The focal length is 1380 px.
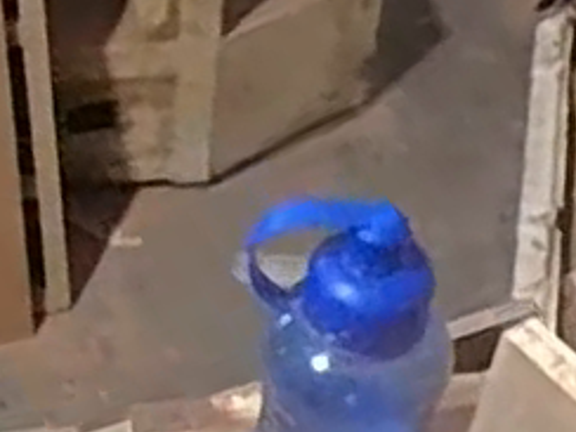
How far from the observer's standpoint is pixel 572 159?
2.346 metres

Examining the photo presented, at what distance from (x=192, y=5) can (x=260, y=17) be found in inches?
4.58

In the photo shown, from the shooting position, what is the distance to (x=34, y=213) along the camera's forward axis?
188.2 cm

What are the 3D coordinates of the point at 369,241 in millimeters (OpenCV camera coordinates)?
(40, 13, 697)

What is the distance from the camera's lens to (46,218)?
74.34 inches

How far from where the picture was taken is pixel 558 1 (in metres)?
2.734

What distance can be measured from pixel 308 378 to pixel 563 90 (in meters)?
1.822

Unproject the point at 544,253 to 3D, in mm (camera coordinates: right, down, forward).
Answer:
(410, 60, 2264)

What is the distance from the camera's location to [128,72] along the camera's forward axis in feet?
6.716

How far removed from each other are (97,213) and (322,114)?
0.394 meters

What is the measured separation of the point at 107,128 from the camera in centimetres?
210.7

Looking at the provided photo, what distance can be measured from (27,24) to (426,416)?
107.5 cm

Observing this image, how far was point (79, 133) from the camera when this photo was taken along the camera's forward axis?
81.50 inches

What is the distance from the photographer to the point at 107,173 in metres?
2.157

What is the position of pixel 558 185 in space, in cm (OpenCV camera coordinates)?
(44.6, -5.1, 233.4)

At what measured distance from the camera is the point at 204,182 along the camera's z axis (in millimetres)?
2255
